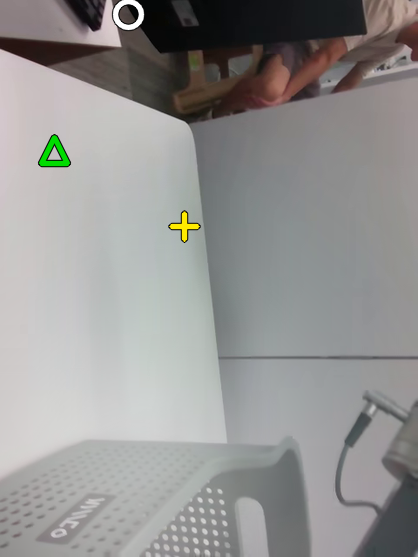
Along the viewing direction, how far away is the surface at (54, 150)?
Around 48.1 cm.
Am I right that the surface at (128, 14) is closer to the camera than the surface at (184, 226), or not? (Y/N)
N
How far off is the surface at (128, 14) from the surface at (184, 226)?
Looks like 171.5 cm.
